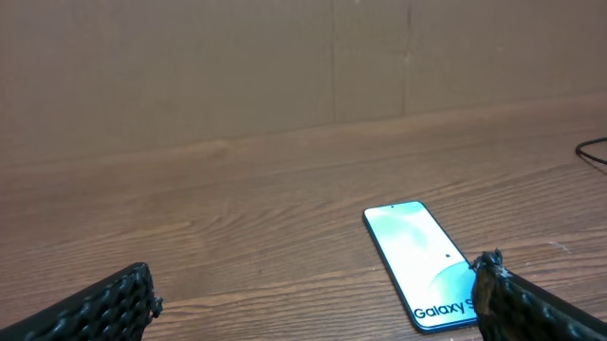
tool tip to the phone, distance please
[A] 8.9 inches
[B] 4.1 inches
A

